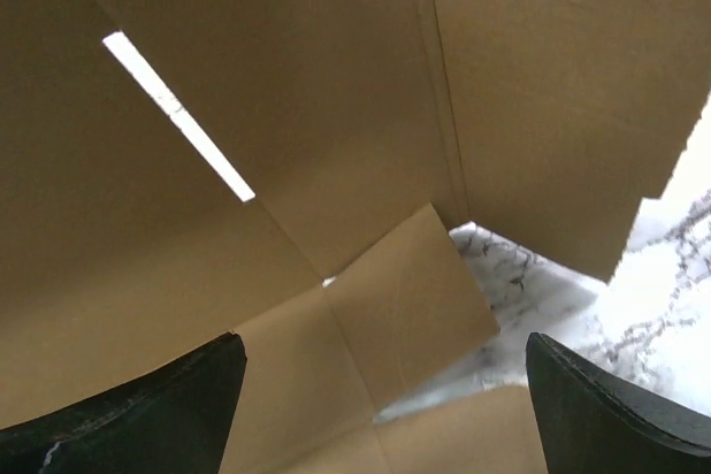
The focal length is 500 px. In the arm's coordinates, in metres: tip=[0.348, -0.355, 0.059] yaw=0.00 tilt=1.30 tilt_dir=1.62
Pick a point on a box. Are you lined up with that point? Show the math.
Box: at (407, 117)
Spot straight below the gripper: (403, 376)
Error right in the picture ≈ 0.012 m
Error up in the picture ≈ 0.060 m
Picture right, in the arm's axes = (cos(yaw), sin(yaw)) = (cos(0.00), sin(0.00)) = (1.000, 0.000)
Picture up, in the arm's axes = (-sin(yaw), cos(yaw)) = (0.000, 1.000)
Move = error right × picture right + error up × picture up = 0.012 × (1.000, 0.000) + 0.060 × (0.000, 1.000) = (0.012, 0.060) m
Target = tip + move = (0.348, -0.355) + (0.012, 0.060) = (0.360, -0.295) m
Distance to move = √(0.012² + 0.060²) = 0.061 m
Lined up (within 0.02 m)? 0.061 ≥ 0.02, so no
